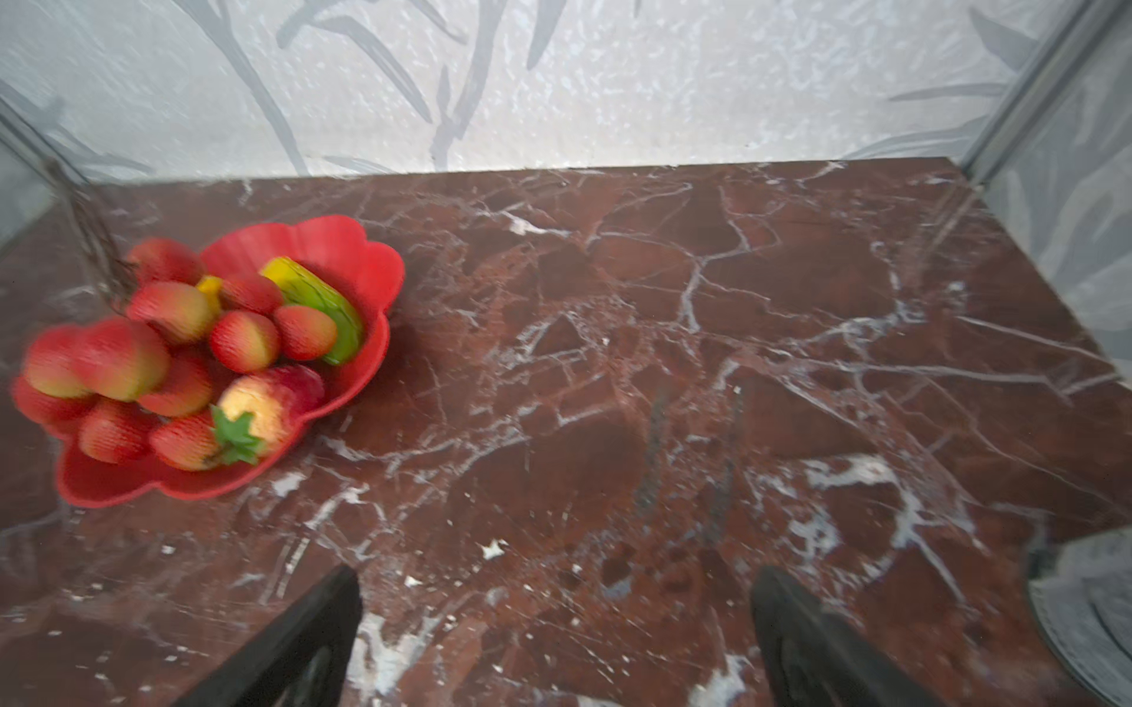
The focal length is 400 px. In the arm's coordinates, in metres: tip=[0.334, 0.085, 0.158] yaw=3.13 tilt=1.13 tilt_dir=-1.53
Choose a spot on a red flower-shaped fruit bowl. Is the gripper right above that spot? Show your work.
Red flower-shaped fruit bowl: at (359, 266)
Where the gripper would land: (579, 641)
Error right in the image ≈ -0.183 m
Error up in the image ≈ 0.264 m
Image right, in the arm's axes = (cos(yaw), sin(yaw)) = (cos(3.13), sin(3.13)) = (-1.000, 0.012)
Image up, in the arm's axes = (-sin(yaw), cos(yaw)) = (-0.012, -1.000)
Move = error right * image right + error up * image up = -0.183 * (-1.000, 0.012) + 0.264 * (-0.012, -1.000) = (0.180, -0.266) m
New position = tip + move = (0.334, 0.085) + (0.180, -0.266) = (0.514, -0.181) m
Distance to move = sqrt(0.180^2 + (-0.266)^2) = 0.321 m
Lined up (within 0.02 m)? 0.321 >= 0.02, so no
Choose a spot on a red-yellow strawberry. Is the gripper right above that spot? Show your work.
Red-yellow strawberry: at (245, 334)
Where the gripper would land: (579, 641)
Error right in the image ≈ -0.201 m
Error up in the image ≈ 0.150 m
Image right, in the arm's axes = (cos(yaw), sin(yaw)) = (cos(3.13), sin(3.13)) = (-1.000, 0.012)
Image up, in the arm's axes = (-sin(yaw), cos(yaw)) = (-0.012, -1.000)
Move = error right * image right + error up * image up = -0.201 * (-1.000, 0.012) + 0.150 * (-0.012, -1.000) = (0.199, -0.152) m
New position = tip + move = (0.334, 0.085) + (0.199, -0.152) = (0.533, -0.067) m
Distance to move = sqrt(0.199^2 + (-0.152)^2) = 0.250 m
Lined up (within 0.02 m)? 0.250 >= 0.02, so no
